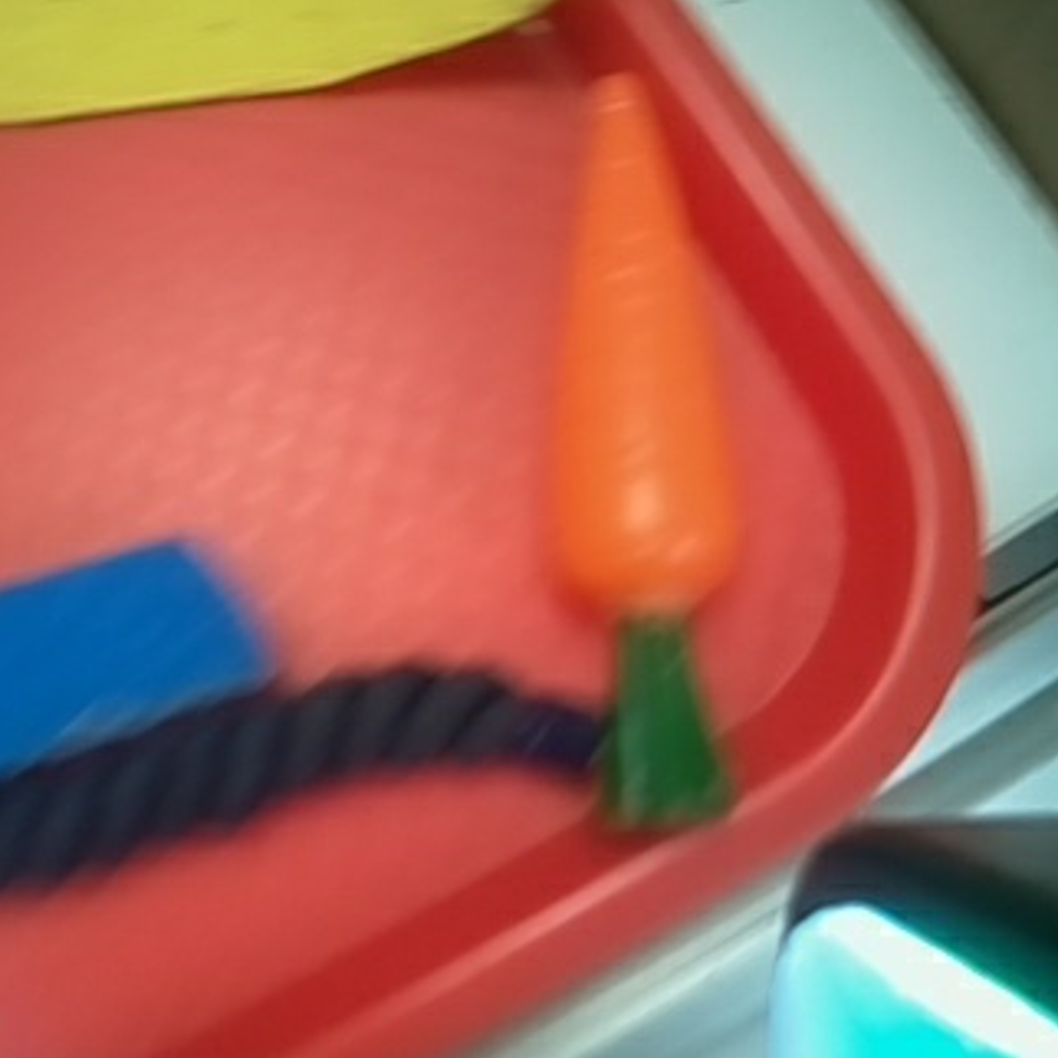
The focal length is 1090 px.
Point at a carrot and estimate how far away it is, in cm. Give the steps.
Position in the image: (648, 501)
Edge pixels: (556, 451), (731, 451)
Apparent span = 731 − 556 = 175 px
Real span ≈ 2.8 cm
Depth = focal length × real span ÷ apparent span = 1090 × 2.8 ÷ 175 = 17.4 cm
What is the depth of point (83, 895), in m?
0.181
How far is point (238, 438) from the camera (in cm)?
19.4
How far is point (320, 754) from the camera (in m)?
0.171
